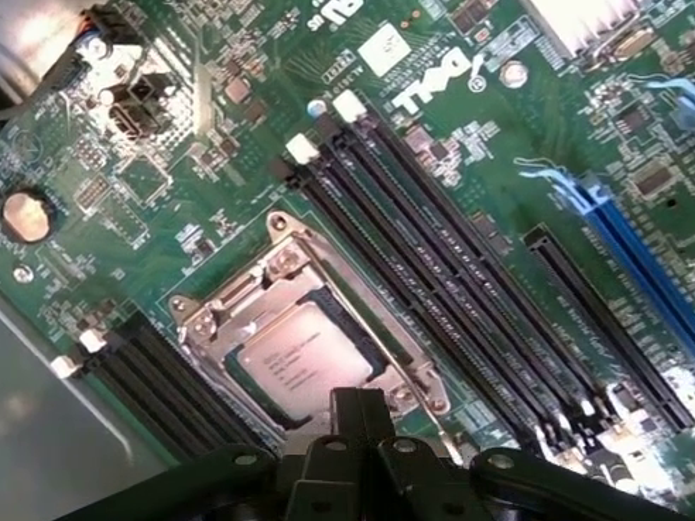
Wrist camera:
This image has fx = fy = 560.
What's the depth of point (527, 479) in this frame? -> 0.097 m.
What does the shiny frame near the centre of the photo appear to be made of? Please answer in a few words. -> Silvery metal
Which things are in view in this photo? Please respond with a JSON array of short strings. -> ["green motherboard", "processor in its socket", "black memory slots", "blue expansion slot", "black expansion slot", "coin-cell battery", "heat sink", "black gripper"]
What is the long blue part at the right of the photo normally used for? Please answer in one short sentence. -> It is normally used to connect an expansion card, such as a graphics card, to a computer.
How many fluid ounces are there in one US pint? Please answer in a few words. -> 16 US fluid ounces
